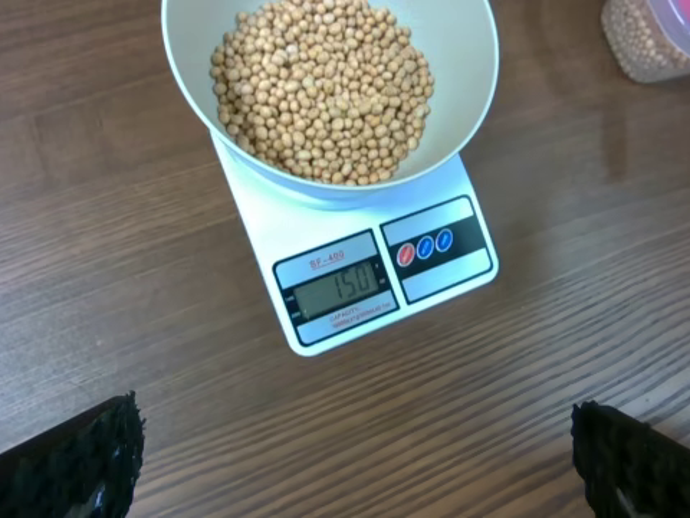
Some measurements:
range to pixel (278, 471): 0.289 m
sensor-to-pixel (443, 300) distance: 0.309 m
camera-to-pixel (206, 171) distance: 0.312 m
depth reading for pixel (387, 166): 0.276 m
